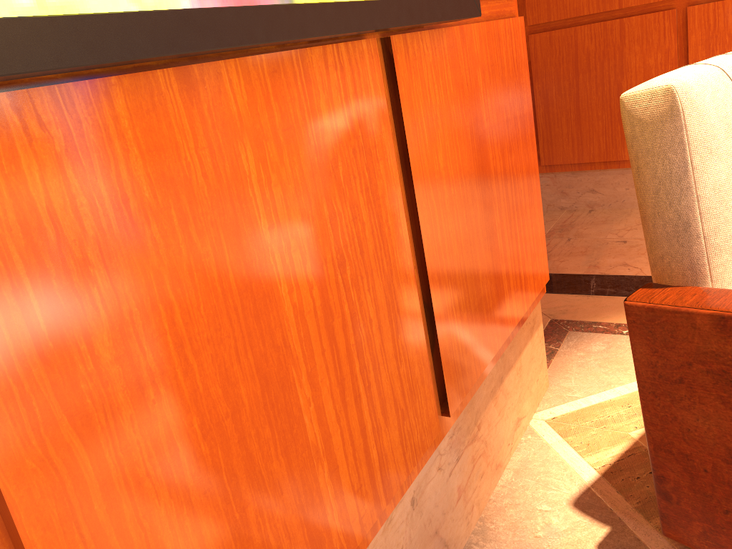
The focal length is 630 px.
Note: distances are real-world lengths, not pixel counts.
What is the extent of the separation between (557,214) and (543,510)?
2.52 meters

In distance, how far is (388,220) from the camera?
1074 millimetres

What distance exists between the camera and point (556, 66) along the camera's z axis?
11.6 feet

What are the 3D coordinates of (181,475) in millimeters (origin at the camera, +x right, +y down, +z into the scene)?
(-202, 248, 693)

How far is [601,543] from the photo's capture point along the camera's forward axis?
1.39 meters

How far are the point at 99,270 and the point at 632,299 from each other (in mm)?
971

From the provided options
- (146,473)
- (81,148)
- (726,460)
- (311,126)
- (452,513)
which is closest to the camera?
(81,148)

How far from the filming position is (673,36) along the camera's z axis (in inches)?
126

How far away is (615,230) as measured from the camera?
3.33 m

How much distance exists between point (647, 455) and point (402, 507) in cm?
79

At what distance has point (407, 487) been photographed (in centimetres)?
118

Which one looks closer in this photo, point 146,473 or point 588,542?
point 146,473

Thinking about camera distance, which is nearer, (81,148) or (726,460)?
(81,148)

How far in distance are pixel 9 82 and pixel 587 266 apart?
272 cm

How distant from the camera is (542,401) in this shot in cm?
195

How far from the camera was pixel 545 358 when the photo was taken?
78.0 inches

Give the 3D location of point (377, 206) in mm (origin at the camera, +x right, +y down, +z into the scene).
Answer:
(18, -71, 1042)

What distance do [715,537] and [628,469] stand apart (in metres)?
0.37

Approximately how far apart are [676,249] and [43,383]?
1086mm

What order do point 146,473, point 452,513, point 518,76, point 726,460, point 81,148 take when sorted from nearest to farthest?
1. point 81,148
2. point 146,473
3. point 726,460
4. point 452,513
5. point 518,76

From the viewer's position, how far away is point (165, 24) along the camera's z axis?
1.91ft

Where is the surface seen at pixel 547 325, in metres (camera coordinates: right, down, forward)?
(0.70, 0.29, 2.43)
